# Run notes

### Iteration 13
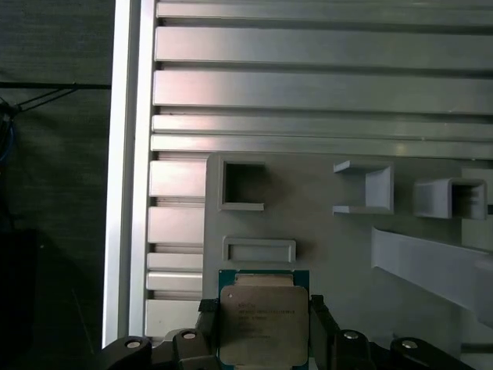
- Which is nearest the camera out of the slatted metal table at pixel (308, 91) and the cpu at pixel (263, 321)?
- The cpu.
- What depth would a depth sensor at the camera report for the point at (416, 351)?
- 102 mm.
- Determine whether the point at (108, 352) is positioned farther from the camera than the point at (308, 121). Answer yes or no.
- No.
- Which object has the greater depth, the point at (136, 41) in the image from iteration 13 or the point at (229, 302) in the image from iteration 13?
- The point at (136, 41) in the image from iteration 13.
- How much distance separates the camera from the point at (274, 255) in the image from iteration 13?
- 249 mm.

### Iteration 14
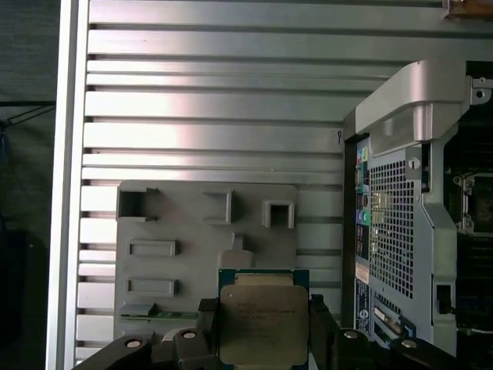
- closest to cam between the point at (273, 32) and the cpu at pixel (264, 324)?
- The cpu at pixel (264, 324).
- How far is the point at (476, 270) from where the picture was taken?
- 358 mm.
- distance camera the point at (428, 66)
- 219 mm.
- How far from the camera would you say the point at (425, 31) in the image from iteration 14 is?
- 397 mm.
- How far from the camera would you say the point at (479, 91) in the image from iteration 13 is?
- 273 mm.
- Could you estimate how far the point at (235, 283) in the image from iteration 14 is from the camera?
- 152 mm.
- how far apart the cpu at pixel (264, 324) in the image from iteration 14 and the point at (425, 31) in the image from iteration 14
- 425 mm.
